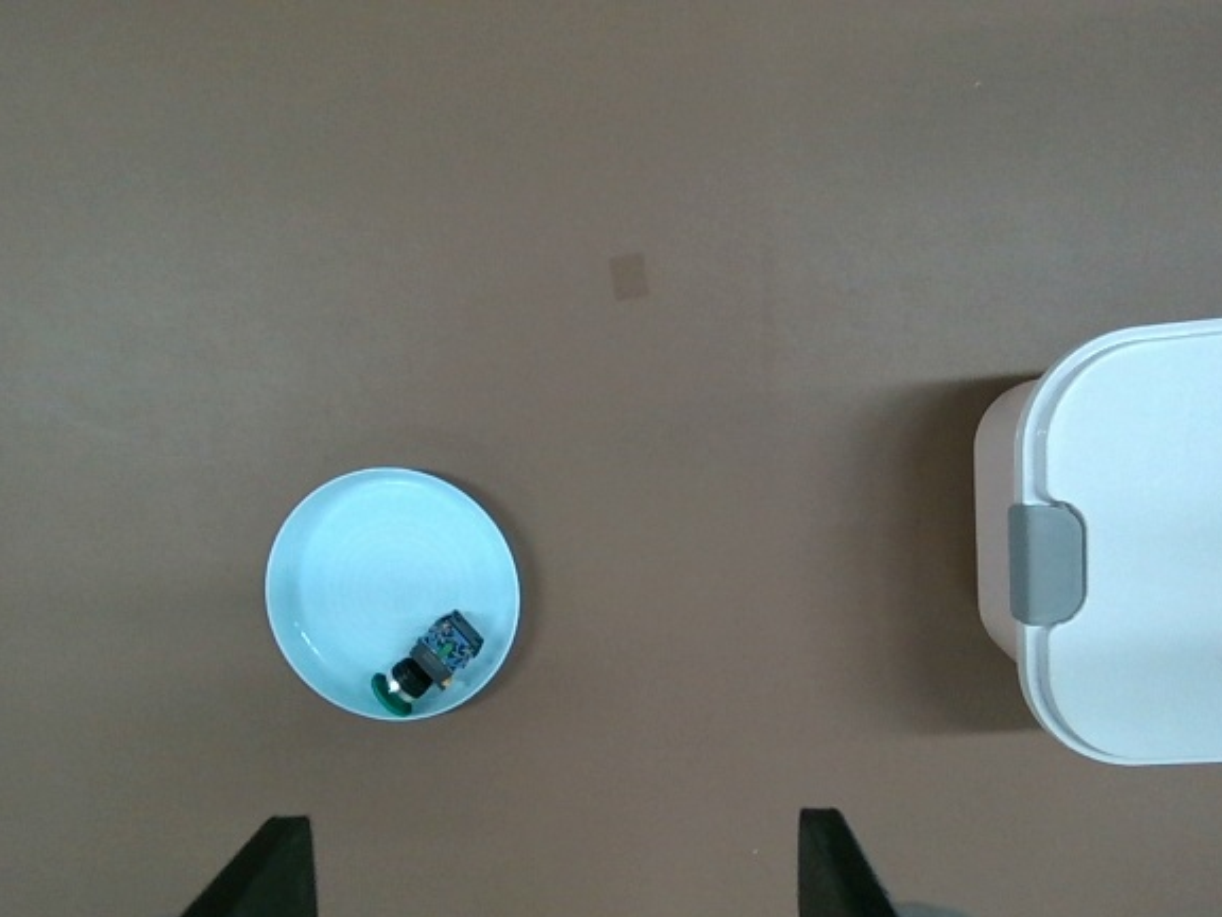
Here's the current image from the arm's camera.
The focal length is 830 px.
**Question:** Looking at this photo, what's the depth of the light blue plate located at (x=387, y=550)?
**Answer:** 60.1 cm.

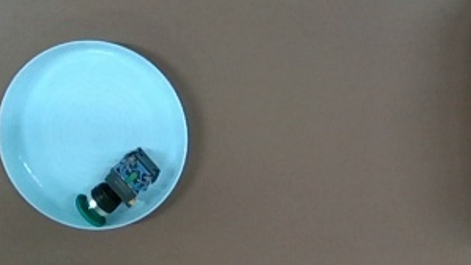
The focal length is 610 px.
**Question:** Looking at this photo, what's the depth of the light blue plate located at (x=90, y=101)?
**Answer:** 59.6 cm.

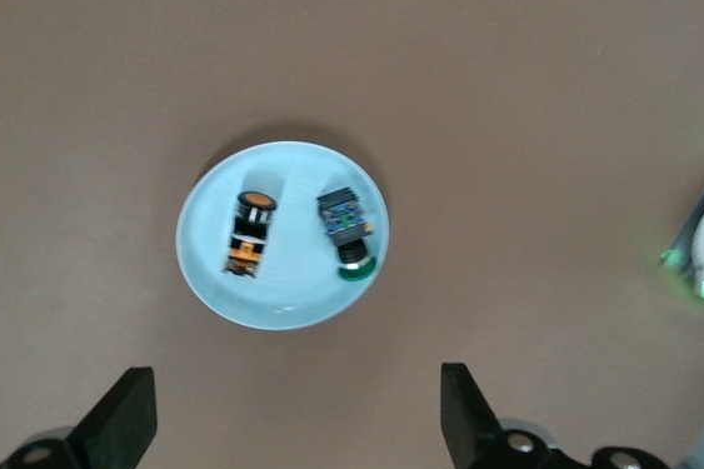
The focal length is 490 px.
**Question:** Looking at this photo, what's the depth of the light blue plate located at (x=298, y=290)?
**Answer:** 46.5 cm.

